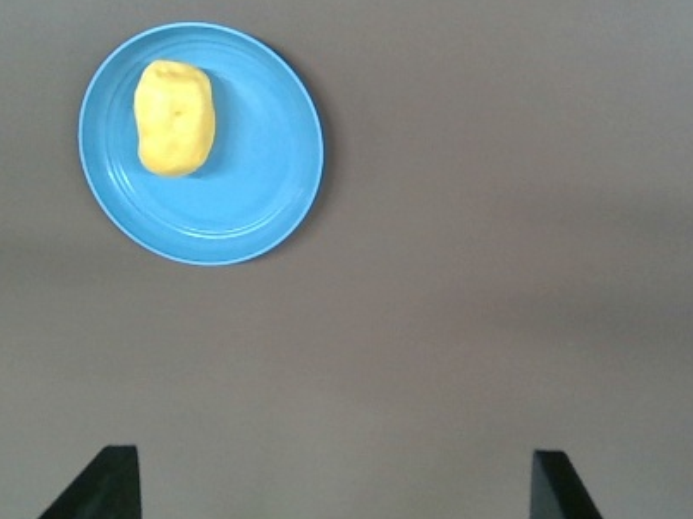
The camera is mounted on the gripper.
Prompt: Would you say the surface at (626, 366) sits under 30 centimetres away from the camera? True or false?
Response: False

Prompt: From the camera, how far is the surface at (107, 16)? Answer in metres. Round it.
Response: Roughly 0.53 metres

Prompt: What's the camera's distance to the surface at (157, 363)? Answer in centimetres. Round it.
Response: Roughly 63 centimetres

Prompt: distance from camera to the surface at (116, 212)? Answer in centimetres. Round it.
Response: Roughly 57 centimetres

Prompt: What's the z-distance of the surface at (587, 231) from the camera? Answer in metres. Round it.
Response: Roughly 0.56 metres

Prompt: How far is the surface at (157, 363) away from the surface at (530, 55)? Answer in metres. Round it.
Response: Roughly 0.43 metres

